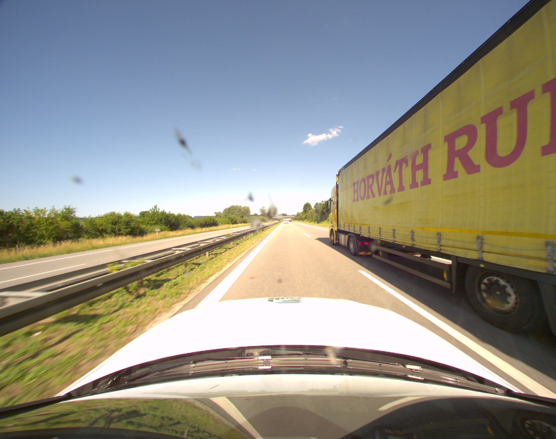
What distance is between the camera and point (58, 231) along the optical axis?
22.8m

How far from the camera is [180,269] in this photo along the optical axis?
6.43 m

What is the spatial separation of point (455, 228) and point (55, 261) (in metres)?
16.3

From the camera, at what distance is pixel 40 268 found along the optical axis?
8.58m

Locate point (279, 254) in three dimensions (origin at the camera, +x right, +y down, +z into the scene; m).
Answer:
(-0.12, 1.56, 9.15)

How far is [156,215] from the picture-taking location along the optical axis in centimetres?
4055

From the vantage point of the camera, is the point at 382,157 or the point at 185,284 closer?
the point at 185,284

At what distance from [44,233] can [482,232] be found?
33.4 m

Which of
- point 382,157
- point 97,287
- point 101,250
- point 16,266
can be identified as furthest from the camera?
point 101,250

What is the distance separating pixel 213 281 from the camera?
5.17 m

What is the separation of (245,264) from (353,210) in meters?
4.73

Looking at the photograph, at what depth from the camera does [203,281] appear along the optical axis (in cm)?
528

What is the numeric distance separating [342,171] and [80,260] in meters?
13.8

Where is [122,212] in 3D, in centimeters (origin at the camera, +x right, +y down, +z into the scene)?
(-2462, -95, 3218)

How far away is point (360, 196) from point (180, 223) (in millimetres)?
50444

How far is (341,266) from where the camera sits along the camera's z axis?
21.7 feet

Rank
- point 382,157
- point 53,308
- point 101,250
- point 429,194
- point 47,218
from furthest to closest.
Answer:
1. point 47,218
2. point 101,250
3. point 382,157
4. point 429,194
5. point 53,308

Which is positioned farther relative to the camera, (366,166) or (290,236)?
(290,236)

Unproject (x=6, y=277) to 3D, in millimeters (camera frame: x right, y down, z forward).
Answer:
(-9399, 1979, 7102)

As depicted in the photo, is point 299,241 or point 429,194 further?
point 299,241

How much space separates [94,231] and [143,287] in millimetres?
33267

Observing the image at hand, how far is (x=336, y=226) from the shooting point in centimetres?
1197

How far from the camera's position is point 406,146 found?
490 centimetres
